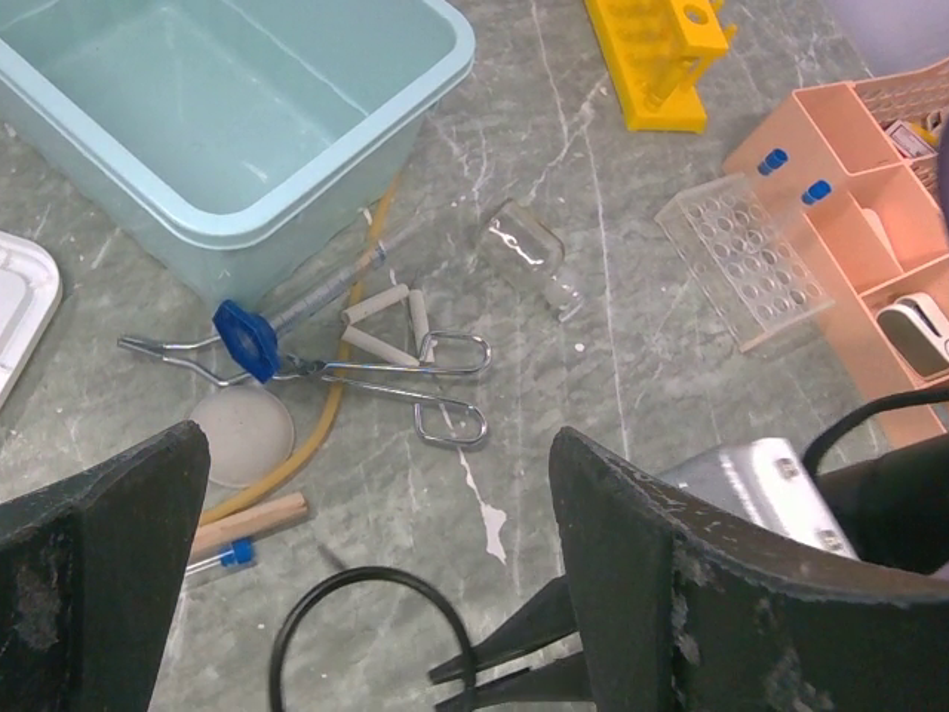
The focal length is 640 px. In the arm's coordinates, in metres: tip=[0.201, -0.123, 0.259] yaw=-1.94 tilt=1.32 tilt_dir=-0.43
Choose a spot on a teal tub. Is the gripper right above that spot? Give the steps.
Teal tub: pixel (223, 111)
Going straight down, the gripper lands at: (297, 562)
Offset right in the picture ≈ -0.081 m
Offset up in the picture ≈ 0.321 m
Picture right, in the arm's axes = (cos(yaw), sin(yaw)) = (cos(-1.94), sin(-1.94)) = (-0.361, -0.933)
Picture up, in the arm's axes = (-sin(yaw), cos(yaw)) = (0.933, -0.361)
Move = offset right · picture right + offset up · picture up = -0.081 · (-0.361, -0.933) + 0.321 · (0.933, -0.361) = (0.329, -0.040) m
New position = tip + move = (0.201, -0.123) + (0.329, -0.040) = (0.530, -0.163) m
Length of the move = √(0.329² + (-0.040)²) = 0.331 m
Lined up (within 0.02 m)? 0.331 ≥ 0.02, so no
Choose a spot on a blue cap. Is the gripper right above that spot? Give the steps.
Blue cap: pixel (245, 333)
Going straight down, the gripper lands at: (297, 562)
Offset right in the picture ≈ -0.043 m
Offset up in the picture ≈ 0.125 m
Picture right, in the arm's axes = (cos(yaw), sin(yaw)) = (cos(-1.94), sin(-1.94)) = (-0.361, -0.933)
Picture up, in the arm's axes = (-sin(yaw), cos(yaw)) = (0.933, -0.361)
Move = offset right · picture right + offset up · picture up = -0.043 · (-0.361, -0.933) + 0.125 · (0.933, -0.361) = (0.132, -0.005) m
New position = tip + move = (0.201, -0.123) + (0.132, -0.005) = (0.333, -0.128) m
Length of the move = √(0.132² + (-0.005)²) = 0.132 m
Lined up (within 0.02 m)? 0.132 ≥ 0.02, so no
